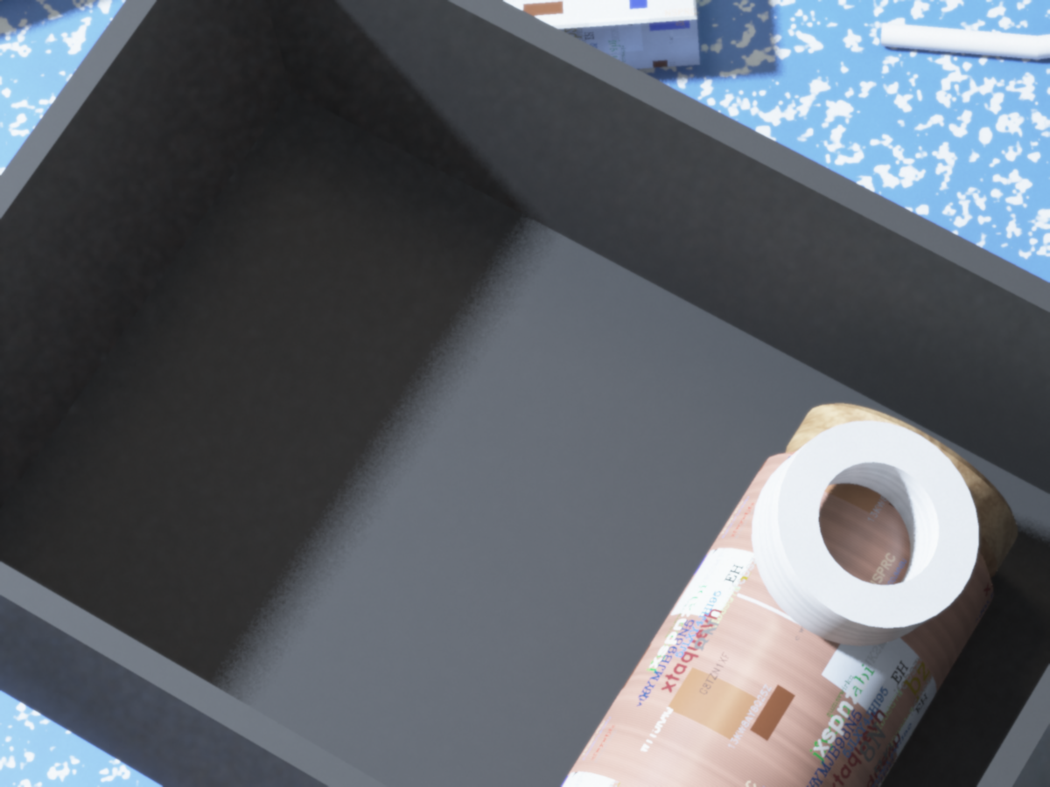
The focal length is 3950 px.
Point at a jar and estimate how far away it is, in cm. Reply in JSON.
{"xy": [780, 677], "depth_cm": 99.2}
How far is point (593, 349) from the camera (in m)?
1.105
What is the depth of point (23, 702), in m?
1.078
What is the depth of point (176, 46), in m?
1.051
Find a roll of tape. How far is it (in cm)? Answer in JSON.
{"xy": [919, 504], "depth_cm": 99.5}
